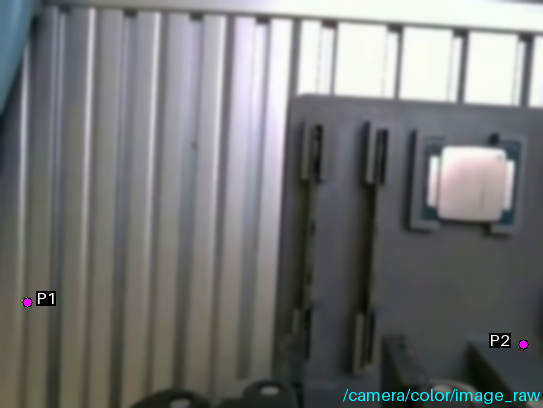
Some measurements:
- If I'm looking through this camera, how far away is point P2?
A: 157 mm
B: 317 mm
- B
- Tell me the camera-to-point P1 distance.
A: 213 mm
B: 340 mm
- B
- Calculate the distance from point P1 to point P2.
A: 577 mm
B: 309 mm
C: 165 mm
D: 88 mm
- B
